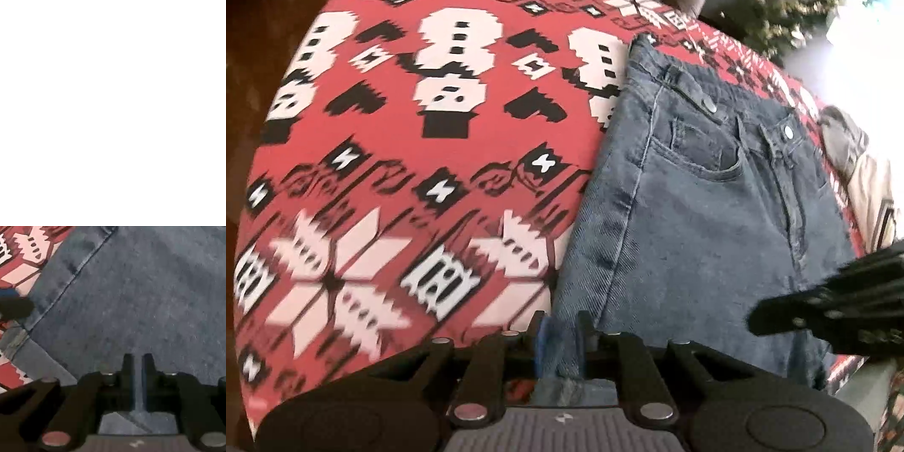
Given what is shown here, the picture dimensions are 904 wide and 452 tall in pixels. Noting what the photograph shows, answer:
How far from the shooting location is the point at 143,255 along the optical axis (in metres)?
0.20

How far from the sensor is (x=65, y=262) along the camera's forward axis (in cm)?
22.5

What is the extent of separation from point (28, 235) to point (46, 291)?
6.2cm

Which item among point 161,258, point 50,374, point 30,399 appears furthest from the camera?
point 50,374

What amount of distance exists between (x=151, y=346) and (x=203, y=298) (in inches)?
2.18

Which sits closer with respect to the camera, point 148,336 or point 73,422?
point 73,422

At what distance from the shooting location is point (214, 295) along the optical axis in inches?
7.52

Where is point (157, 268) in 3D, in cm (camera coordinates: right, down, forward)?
(3.4, -5.4, 20.0)

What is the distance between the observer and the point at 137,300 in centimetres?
21.0

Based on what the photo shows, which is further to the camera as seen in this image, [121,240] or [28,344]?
[28,344]

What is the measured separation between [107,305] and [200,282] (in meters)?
0.08

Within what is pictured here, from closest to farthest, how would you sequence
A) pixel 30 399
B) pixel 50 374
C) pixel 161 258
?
pixel 30 399
pixel 161 258
pixel 50 374

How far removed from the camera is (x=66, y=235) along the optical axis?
0.757 feet

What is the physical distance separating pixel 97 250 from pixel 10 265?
98mm

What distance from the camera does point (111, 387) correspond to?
9.8 centimetres

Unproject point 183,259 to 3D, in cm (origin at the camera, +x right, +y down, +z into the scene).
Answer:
(5.3, -5.9, 19.3)

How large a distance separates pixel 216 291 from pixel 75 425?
0.16 m

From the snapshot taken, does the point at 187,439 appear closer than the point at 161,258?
Yes

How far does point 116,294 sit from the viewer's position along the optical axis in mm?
214

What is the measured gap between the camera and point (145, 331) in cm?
21.2

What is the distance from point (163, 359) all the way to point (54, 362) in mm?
96

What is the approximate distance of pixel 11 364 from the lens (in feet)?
0.87

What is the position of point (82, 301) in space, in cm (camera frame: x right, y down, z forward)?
(-2.6, -3.1, 22.4)
